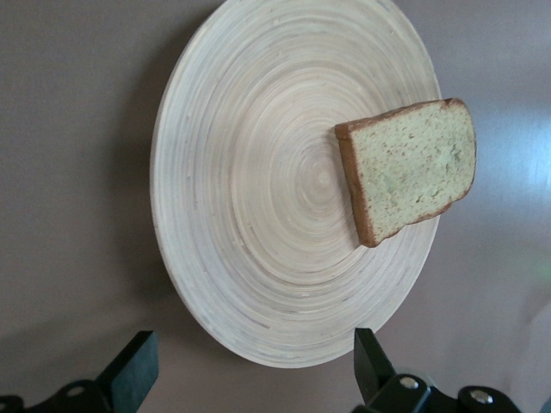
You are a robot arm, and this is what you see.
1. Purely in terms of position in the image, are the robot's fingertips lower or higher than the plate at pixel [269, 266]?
Lower.
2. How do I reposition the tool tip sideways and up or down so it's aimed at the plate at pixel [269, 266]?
0.003 m to the right / 0.010 m up.
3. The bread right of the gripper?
Yes.
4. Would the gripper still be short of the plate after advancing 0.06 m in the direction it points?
Yes.
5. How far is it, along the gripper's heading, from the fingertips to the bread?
About 0.148 m.
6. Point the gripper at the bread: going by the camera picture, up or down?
Up.
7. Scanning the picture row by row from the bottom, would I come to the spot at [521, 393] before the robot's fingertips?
Yes.
